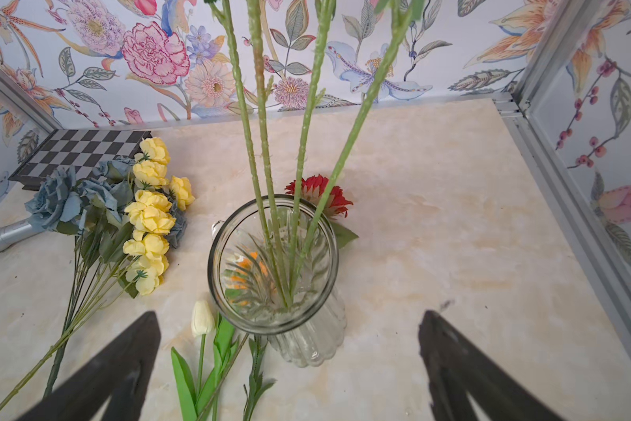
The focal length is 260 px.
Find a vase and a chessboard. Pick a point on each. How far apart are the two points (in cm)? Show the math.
Vase: at (301, 321), depth ≈ 16.8 cm
Chessboard: at (77, 148), depth ≈ 64.0 cm
Offset in the image plane ≈ 54.0 cm
Depth offset = 64.0 − 16.8 = 47.2 cm
Straight-line distance = √(offset in the image plane² + depth offset²) = √(54.0² + 47.2²) = 71.7 cm
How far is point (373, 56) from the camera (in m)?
0.522
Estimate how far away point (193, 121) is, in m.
0.701
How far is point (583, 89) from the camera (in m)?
0.427
